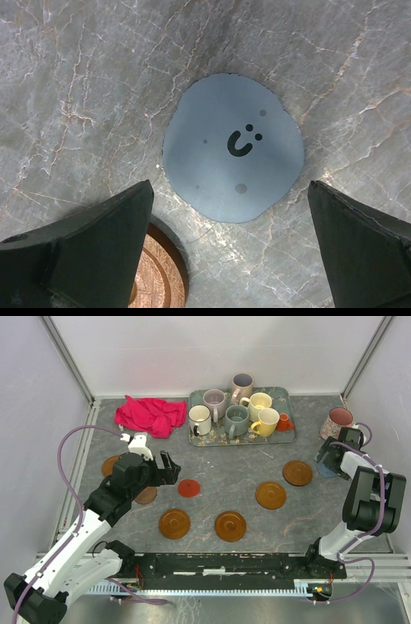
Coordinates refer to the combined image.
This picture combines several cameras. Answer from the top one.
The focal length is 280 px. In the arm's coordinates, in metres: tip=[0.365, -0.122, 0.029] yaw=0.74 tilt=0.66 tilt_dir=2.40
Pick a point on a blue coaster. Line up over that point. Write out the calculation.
Blue coaster: pixel (233, 156)
Spot straight below the gripper: (232, 174)
Offset right in the image ≈ 0.001 m
Offset up in the image ≈ 0.011 m
Image right, in the arm's axes = (cos(yaw), sin(yaw)) = (cos(0.74), sin(0.74)) = (0.738, 0.674)
Image up, in the arm's axes = (-sin(yaw), cos(yaw)) = (-0.674, 0.738)
Move = offset right * image right + offset up * image up = 0.001 * (0.738, 0.674) + 0.011 * (-0.674, 0.738) = (-0.007, 0.009) m
Target = tip + move = (0.365, -0.122) + (-0.007, 0.009) = (0.358, -0.113) m
Distance to move = sqrt((-0.007)^2 + 0.009^2) = 0.011 m
Lined up before the move (within 0.02 m)? 0.011 < 0.02, so yes
